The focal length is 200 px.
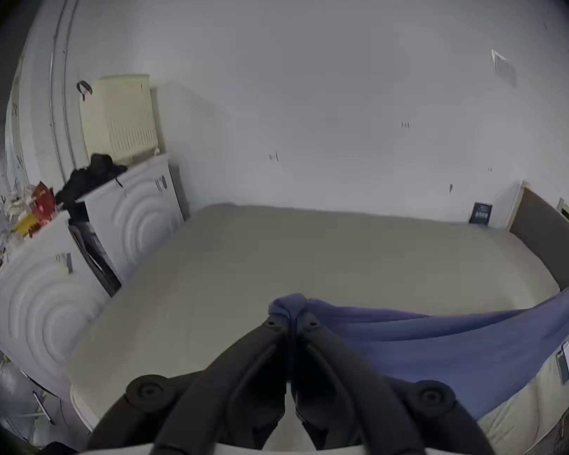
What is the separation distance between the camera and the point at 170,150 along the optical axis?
1051 mm

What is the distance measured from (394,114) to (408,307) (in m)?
0.81

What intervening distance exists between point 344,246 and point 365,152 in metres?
0.47

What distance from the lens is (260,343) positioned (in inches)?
3.05

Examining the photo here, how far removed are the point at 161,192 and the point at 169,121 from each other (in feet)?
1.44

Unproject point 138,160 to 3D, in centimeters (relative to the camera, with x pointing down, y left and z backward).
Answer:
(-35.5, 77.1, -83.1)

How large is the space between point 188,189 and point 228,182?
12.18 inches

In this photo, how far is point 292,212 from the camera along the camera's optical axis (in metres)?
1.01

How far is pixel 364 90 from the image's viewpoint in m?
0.71

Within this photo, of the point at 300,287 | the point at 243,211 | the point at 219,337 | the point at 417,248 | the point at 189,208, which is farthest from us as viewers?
the point at 189,208

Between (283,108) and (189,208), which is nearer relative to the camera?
(283,108)

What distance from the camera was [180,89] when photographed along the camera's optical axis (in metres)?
0.84

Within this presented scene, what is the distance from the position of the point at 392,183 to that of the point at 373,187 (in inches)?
4.14

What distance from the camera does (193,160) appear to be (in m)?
1.06

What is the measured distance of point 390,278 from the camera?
0.58 m

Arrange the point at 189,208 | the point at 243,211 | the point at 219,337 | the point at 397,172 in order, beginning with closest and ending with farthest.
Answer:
the point at 219,337 < the point at 397,172 < the point at 243,211 < the point at 189,208

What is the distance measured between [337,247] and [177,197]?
99.7 centimetres

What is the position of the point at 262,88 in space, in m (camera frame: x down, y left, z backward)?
(-0.658, 0.109, -0.791)

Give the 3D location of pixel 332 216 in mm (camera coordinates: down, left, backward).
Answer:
(-54, -237, -968)

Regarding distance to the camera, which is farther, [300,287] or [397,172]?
[397,172]

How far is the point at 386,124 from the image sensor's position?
2.496 feet

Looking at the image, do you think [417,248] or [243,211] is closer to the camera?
[417,248]

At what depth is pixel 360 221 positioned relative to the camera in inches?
35.90
